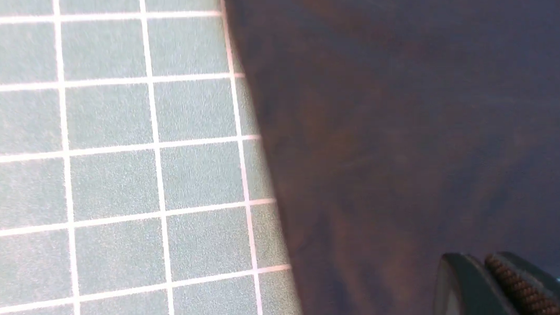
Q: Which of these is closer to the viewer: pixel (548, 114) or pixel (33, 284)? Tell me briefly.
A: Pixel (33, 284).
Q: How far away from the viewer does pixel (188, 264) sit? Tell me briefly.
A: Roughly 0.267m from the viewpoint.
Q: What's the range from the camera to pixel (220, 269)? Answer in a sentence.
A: It's about 0.269m away.
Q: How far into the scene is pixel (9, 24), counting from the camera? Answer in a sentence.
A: I'd say 0.274m.
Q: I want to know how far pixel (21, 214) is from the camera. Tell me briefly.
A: About 0.258m from the camera.
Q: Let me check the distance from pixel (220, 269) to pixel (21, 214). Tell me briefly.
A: Around 0.110m, point to point.
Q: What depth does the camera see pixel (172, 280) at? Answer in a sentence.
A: It's about 0.264m away.
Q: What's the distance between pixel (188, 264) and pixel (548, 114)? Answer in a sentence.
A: I get 0.252m.
